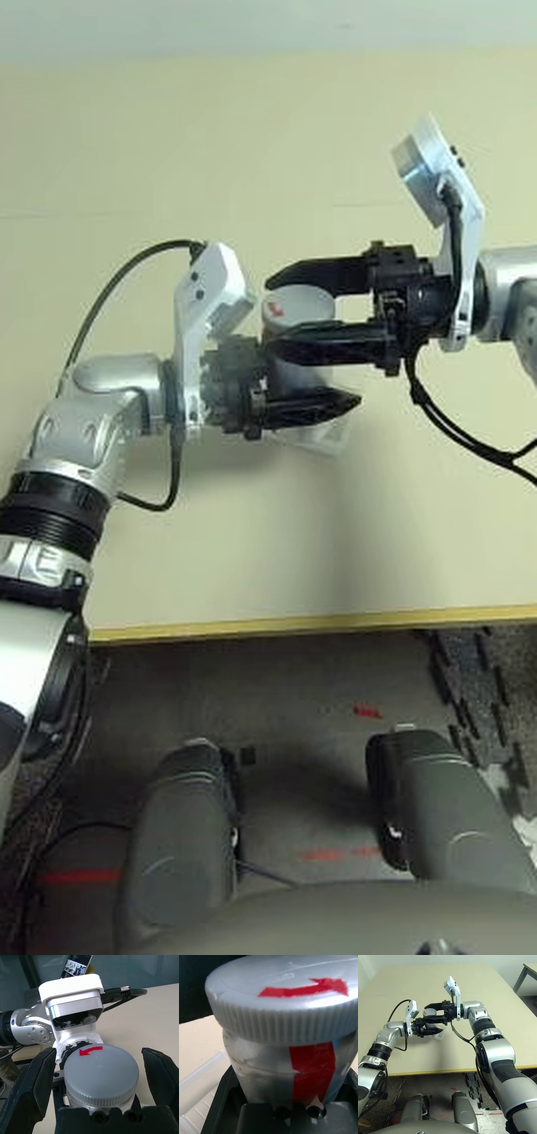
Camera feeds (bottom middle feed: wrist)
What's the spatial distance between the bottle near (296,1067) and point (257,1084)?
=> 0.8 in.
Tell me the distance between the camera and the bottle near (296,1067).
=> 2.1 in.
Is point (190,1064) nearer the camera than point (298,1054), or is it the reverse?
=> Point (298,1054).
What distance separates point (327,1036) from the camera?
=> 1.8 in.
How far is point (211,1115) from where the picture was taken?
=> 2.7 in.
At what distance from the camera does point (257,1084) appear?
=> 2.5 in.
Find the depth of point (290,974).
=> 2.0 in.
